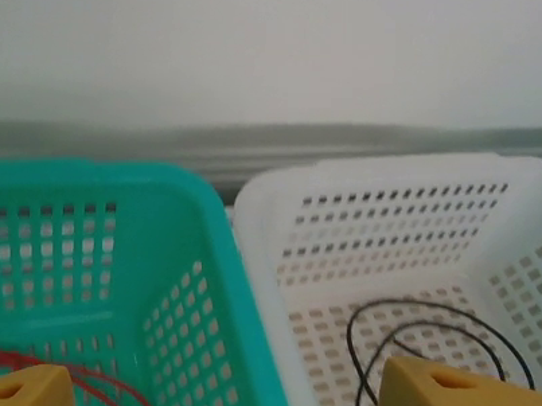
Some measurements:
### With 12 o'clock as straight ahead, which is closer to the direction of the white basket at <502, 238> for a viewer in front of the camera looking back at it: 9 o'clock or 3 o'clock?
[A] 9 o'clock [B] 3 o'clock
[A] 9 o'clock

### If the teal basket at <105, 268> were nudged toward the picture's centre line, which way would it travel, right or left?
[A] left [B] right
[B] right

